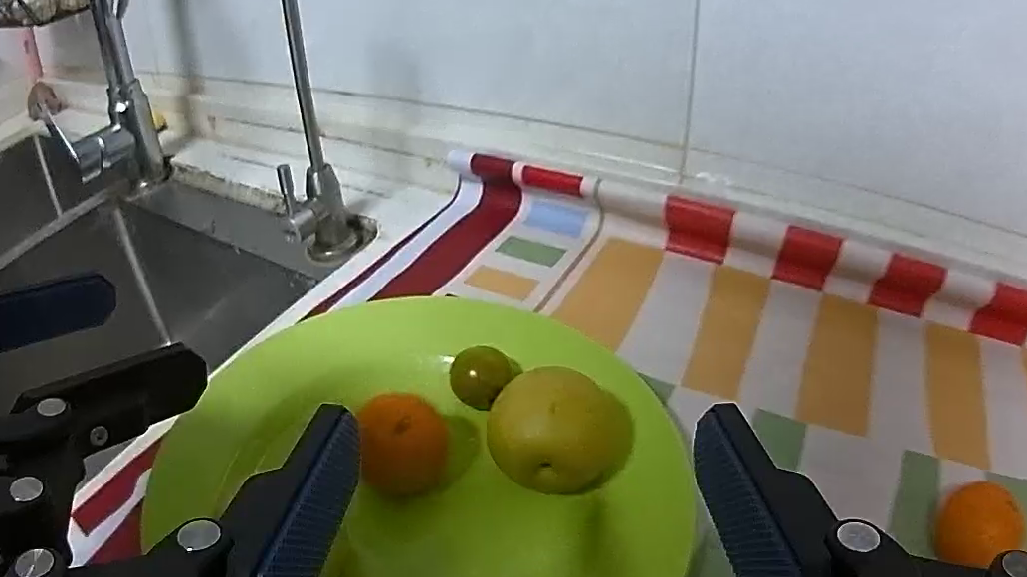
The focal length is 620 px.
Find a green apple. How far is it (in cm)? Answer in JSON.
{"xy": [559, 435], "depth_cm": 21.1}
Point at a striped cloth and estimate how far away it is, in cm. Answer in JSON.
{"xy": [665, 265], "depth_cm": 37.0}
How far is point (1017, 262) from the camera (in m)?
0.28
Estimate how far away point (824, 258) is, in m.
0.33
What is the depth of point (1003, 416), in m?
0.24
